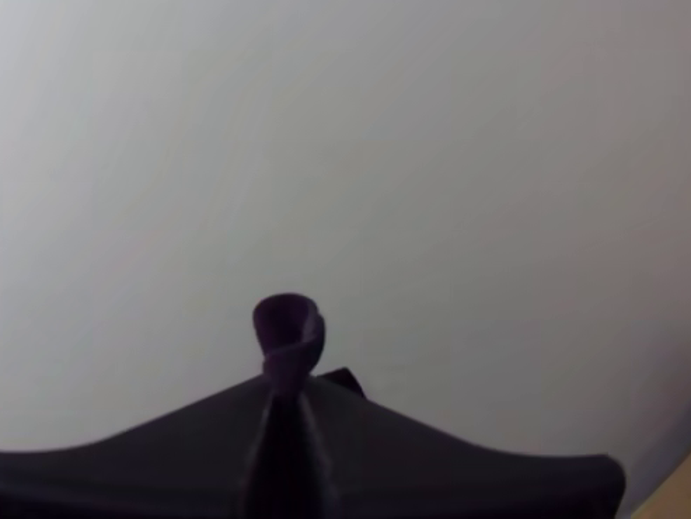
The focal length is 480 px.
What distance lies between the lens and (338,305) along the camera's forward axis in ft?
1.59

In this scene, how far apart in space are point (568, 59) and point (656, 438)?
54.3cm

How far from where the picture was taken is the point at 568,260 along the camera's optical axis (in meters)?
0.53

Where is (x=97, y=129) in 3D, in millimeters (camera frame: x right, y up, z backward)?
(-248, 133, -431)

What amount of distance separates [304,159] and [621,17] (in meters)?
0.47

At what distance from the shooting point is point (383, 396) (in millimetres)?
502

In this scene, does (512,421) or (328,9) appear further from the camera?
(512,421)

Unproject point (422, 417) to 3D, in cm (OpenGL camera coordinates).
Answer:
(8.8, -17.3, -51.3)

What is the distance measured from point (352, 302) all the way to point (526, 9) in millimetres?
396

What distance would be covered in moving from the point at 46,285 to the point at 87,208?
0.312 feet

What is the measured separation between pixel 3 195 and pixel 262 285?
30.1 cm

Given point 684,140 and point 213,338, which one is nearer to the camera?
point 213,338

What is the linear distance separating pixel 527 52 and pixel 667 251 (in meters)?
0.33

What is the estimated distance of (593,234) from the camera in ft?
1.73

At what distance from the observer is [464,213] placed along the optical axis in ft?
1.63

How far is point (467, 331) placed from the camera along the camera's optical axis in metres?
0.51

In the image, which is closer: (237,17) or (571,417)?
(237,17)

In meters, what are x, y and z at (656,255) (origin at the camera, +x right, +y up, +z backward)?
(0.419, 0.004, -0.551)

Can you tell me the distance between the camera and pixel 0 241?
42.3 centimetres

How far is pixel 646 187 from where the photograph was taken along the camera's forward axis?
0.54 metres

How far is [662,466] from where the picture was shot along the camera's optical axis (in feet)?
1.94
